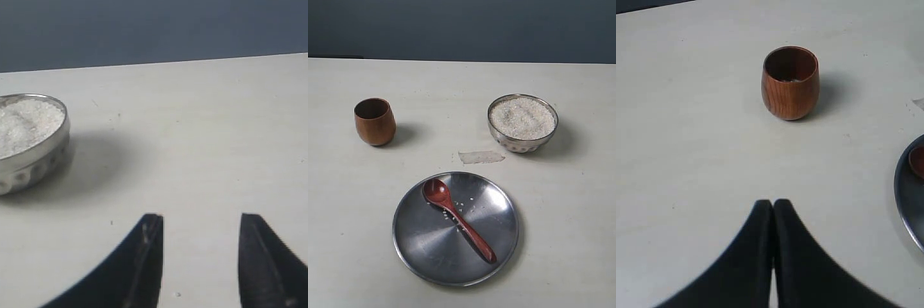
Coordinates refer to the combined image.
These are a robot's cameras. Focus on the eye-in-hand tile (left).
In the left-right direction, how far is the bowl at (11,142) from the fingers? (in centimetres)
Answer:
19.2 centimetres to the left.
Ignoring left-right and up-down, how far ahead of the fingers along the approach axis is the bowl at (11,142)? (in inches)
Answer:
10.0 inches.
